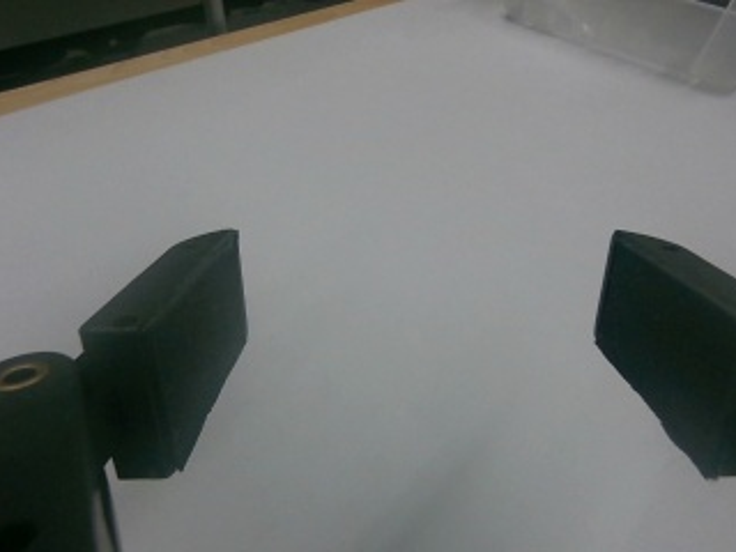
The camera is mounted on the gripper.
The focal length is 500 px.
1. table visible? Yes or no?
Yes.
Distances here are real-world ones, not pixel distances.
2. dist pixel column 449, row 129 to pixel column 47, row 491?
I get 29.1 cm.
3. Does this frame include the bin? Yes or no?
Yes.
